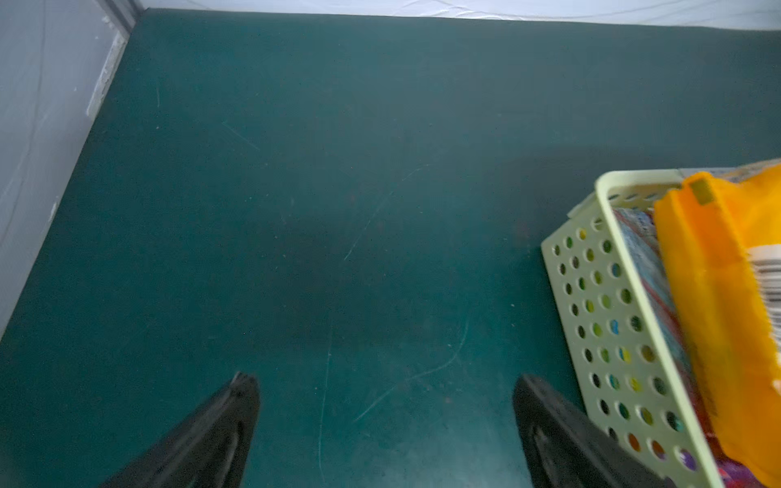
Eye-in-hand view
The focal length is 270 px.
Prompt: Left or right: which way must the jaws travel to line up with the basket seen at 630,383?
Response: Right

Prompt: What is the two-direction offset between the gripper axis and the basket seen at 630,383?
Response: Right 0.140 meters; down 0.053 meters

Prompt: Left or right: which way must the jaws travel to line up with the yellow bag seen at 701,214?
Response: Right

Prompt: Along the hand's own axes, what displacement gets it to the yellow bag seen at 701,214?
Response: Right 0.167 meters; up 0.032 meters; forward 0.072 meters

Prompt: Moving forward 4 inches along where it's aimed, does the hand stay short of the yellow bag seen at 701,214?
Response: No

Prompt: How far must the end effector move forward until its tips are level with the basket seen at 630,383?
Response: 0.042 meters

